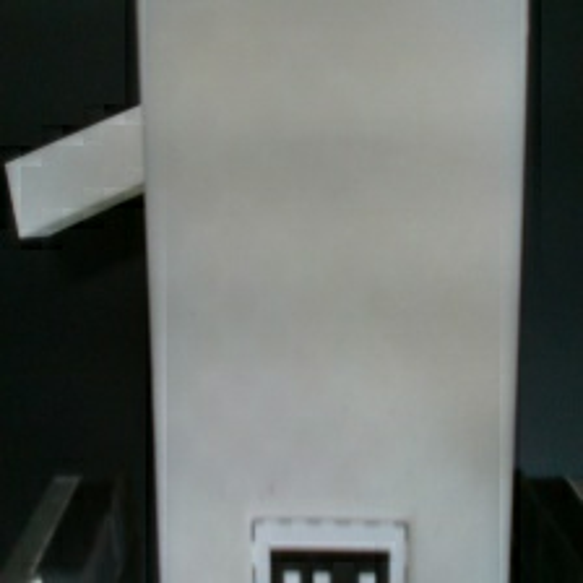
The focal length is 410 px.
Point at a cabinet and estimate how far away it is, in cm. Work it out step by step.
Location: (331, 261)
Edge pixels: (152, 291), (519, 291)
Apparent span = 519 - 152 = 367 px
Actual span ≈ 5.6 cm
Distance = focal length · actual span / apparent span = 410 · 5.6 / 367 = 6.3 cm
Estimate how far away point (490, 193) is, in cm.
6.1
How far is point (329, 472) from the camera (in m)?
0.066
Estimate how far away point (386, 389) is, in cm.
6.4
